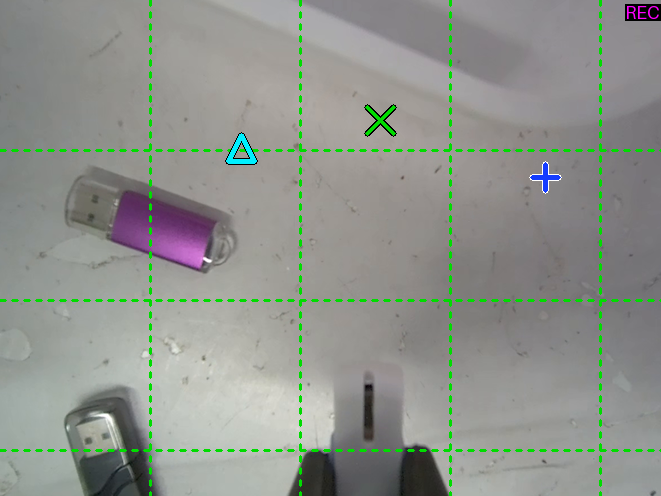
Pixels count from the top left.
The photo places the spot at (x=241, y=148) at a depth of 138 millimeters.
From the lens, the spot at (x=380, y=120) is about 136 millimeters away.
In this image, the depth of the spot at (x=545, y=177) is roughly 137 millimeters.
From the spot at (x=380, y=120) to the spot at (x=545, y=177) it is 65 millimeters.
